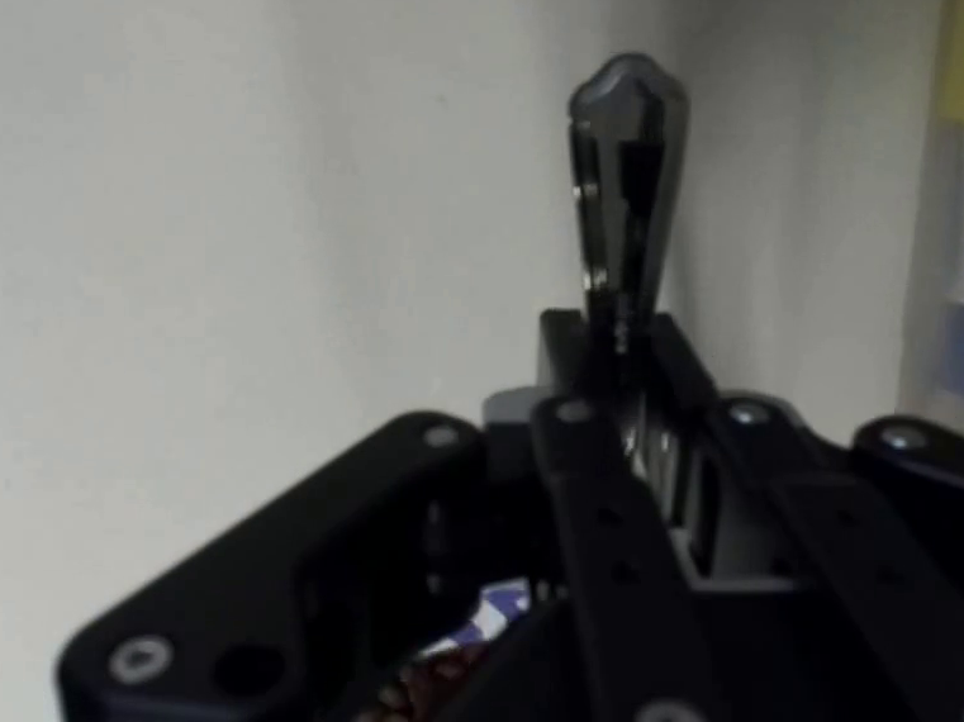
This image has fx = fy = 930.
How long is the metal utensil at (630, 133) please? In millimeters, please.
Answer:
50 millimetres
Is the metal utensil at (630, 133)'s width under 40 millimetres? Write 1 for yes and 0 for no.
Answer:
1
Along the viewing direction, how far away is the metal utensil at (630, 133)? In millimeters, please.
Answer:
156 millimetres
